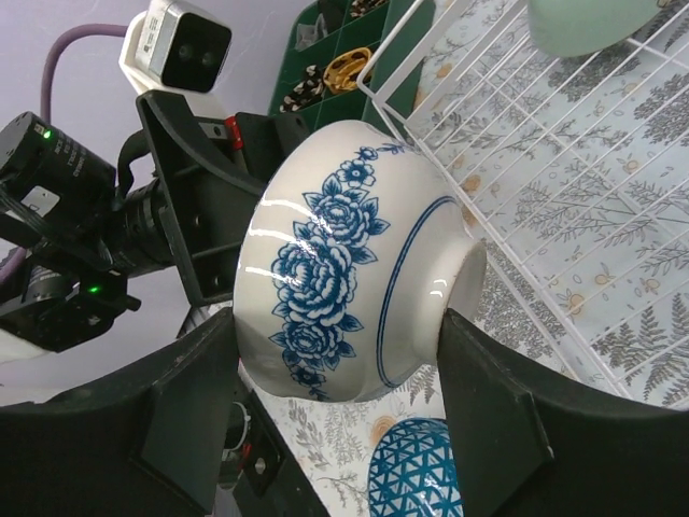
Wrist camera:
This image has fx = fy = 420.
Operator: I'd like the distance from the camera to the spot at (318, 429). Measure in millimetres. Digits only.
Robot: 505
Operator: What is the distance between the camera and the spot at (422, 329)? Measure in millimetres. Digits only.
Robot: 133
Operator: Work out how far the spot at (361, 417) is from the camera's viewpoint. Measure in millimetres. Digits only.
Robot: 463
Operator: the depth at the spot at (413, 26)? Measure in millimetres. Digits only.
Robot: 528
